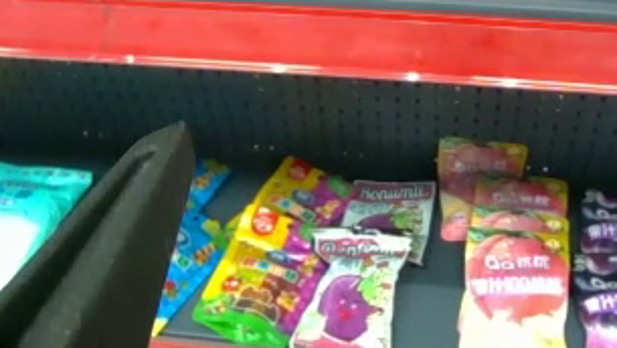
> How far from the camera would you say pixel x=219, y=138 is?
around 0.917 m
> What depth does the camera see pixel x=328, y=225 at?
around 0.778 m
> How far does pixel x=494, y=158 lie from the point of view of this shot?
around 0.817 m
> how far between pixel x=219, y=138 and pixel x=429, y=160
around 0.283 m
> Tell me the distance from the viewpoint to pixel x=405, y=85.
around 0.797 m
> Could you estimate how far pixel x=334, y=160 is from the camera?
around 0.893 m
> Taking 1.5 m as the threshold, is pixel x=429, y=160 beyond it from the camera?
no
